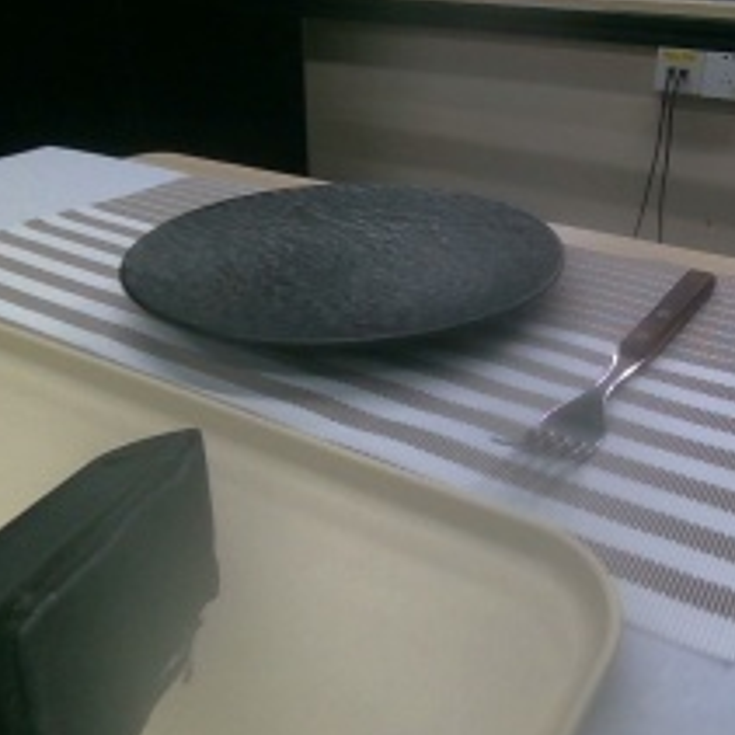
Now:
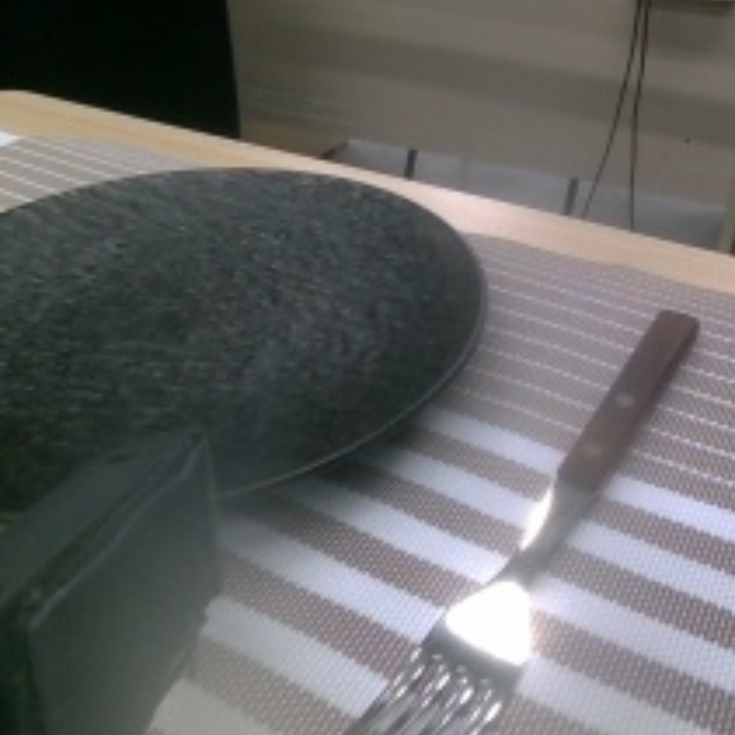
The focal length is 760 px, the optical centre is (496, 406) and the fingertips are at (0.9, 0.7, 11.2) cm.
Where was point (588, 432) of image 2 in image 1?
[639, 326]
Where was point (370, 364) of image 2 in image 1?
[483, 288]
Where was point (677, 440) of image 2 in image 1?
[701, 342]
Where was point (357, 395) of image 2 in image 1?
[478, 301]
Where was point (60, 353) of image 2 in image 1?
[266, 283]
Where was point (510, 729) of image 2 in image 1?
[597, 465]
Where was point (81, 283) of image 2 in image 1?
[271, 247]
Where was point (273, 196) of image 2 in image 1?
[399, 199]
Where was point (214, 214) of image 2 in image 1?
[357, 209]
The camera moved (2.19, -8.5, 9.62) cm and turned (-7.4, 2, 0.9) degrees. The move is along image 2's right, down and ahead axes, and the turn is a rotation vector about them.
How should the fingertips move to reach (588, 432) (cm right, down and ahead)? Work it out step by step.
Match in image 1: (639, 326)
Lens distortion: small
Without the rotation = (639, 326) rotated by (7.4, -2, -0.9) degrees = (612, 224)
Parallax in y = 224 − 432 = -208 px
Pixels from centre = 224 − 406 = -182 px
Depth = (focal length × move down − pixels from centre × move ahead) ÷ parallax = (760 × (-8.5) − (-182) × 9.62) ÷ (-208) = (-6460 − (-1750.84)) ÷ (-208) = -4709.16 ÷ (-208) = 22.6 cm
Right of the camera = (x − centre x) × depth ÷ focal length = (588 − 496) × 22.6 ÷ 760 = 2.7 cm
Down from the camera = (y − centre y) × depth ÷ focal length = (432 − 406) × 22.6 ÷ 760 = 0.8 cm
Offset = (right, down, depth) − fingertips = (2.7, 0.8, 22.6) − (0.9, 0.7, 11.2) = (1.8, 0.1, 11.4) cm
Would closing now pinch that exact spot? no
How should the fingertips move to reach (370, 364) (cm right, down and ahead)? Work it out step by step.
Match in image 1: (483, 288)
Lens distortion: small
Without the rotation = (483, 288) rotated by (7.4, -2, -0.9) degrees = (453, 185)
Parallax in y = 185 − 364 = -179 px
Pixels from centre = 185 − 406 = -221 px
Depth = (focal length × move down − pixels from centre × move ahead) ÷ parallax = (760 × (-8.5) − (-221) × 9.62) ÷ (-179) = (-6460 − (-2126.02)) ÷ (-179) = -4333.98 ÷ (-179) = 24.2 cm
Right of the camera = (x − centre x) × depth ÷ focal length = (370 − 496) × 24.2 ÷ 760 = -4.0 cm
Down from the camera = (y − centre y) × depth ÷ focal length = (364 − 406) × 24.2 ÷ 760 = -1.3 cm
Offset = (right, down, depth) − fingertips = (-4.0, -1.3, 24.2) − (0.9, 0.7, 11.2) = (-4.9, -2.0, 13.0) cm
Would closing now pinch that exact spot? no
